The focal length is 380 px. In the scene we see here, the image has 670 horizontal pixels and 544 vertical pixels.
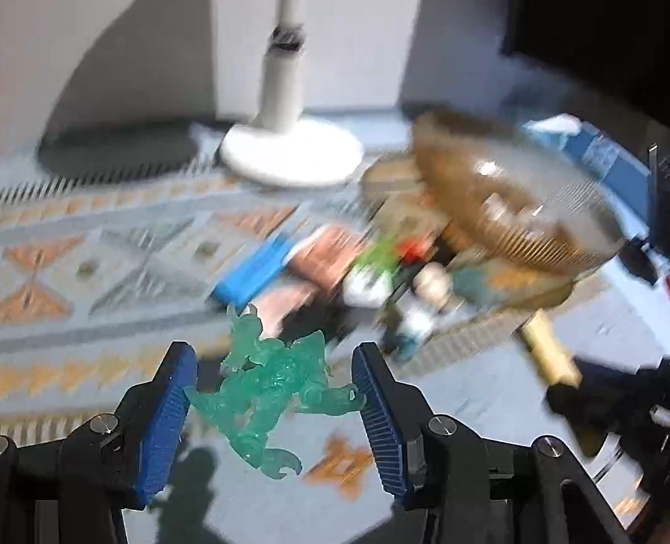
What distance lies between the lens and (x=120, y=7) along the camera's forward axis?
29.7 centimetres

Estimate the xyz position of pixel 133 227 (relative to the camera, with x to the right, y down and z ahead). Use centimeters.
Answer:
(-17.4, -3.8, 29.8)

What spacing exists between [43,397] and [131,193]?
221mm

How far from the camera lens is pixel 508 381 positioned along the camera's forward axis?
259mm

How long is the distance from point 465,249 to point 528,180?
0.209m

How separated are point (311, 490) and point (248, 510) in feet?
0.118

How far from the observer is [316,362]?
0.393 ft

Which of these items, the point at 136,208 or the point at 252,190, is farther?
the point at 252,190

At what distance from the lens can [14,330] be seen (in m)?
0.199

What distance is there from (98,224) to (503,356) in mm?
358

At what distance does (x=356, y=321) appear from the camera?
266mm

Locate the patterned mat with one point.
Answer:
(38, 267)

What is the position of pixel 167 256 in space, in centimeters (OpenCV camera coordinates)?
(-13.1, -1.1, 28.2)

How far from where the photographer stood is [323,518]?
0.174 meters

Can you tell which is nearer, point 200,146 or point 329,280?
point 329,280

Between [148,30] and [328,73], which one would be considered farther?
[328,73]

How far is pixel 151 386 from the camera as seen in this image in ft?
0.285

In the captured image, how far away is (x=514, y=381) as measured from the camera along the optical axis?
26.0cm
